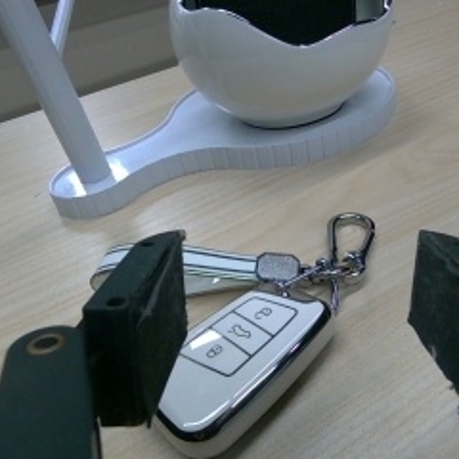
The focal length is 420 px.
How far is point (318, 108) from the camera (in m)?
0.24
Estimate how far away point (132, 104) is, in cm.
39.2
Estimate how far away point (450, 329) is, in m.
0.08
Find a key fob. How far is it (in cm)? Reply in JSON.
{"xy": [253, 347], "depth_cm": 13.6}
